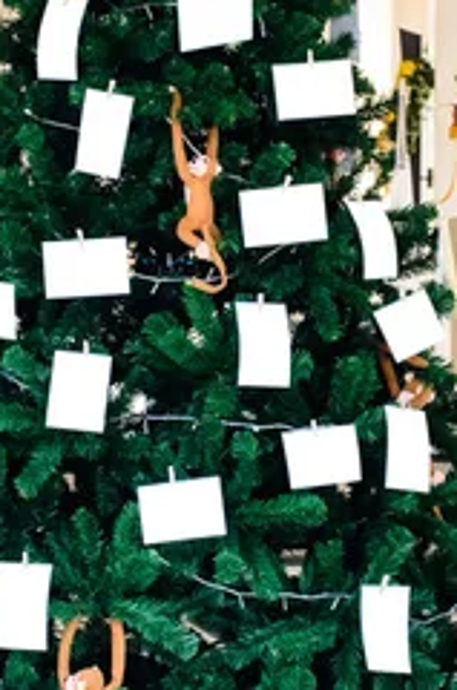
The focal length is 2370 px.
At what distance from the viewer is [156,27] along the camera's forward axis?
163 inches

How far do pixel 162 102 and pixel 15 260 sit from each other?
372 mm

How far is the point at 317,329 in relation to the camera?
4.08 metres

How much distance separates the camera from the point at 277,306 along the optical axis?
4.02m

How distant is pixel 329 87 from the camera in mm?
4085

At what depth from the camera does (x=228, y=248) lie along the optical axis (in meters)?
4.07

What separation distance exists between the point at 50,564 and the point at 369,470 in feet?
1.93

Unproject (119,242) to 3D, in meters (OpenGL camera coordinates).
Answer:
(-0.19, 0.17, -4.02)

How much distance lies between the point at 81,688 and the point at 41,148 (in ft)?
3.03

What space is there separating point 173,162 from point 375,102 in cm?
41

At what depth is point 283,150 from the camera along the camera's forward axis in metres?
4.01

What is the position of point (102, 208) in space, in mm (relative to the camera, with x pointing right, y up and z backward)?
(-220, 237, -4115)

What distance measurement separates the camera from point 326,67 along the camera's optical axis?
4084mm

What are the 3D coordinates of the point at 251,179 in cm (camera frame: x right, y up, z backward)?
(4, 28, -406)

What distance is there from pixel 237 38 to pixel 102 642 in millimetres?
1072

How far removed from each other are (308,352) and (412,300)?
20 centimetres

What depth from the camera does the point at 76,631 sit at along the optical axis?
161 inches

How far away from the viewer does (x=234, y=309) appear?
4.04m
